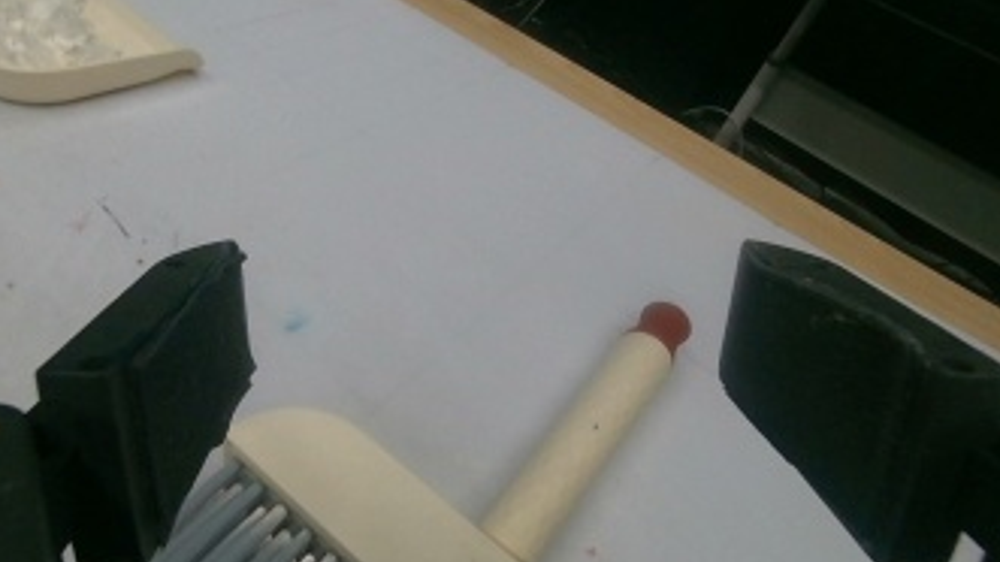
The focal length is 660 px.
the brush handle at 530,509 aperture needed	2 centimeters
